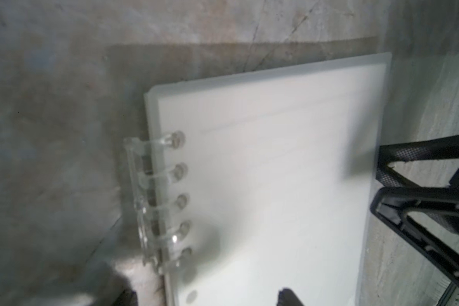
Relative to where the gripper currently aims, the lined notebook lies 20 mm to the right and 31 mm up.
Only counting the approach direction, the lined notebook is forward of the fingertip plane by 34 mm.
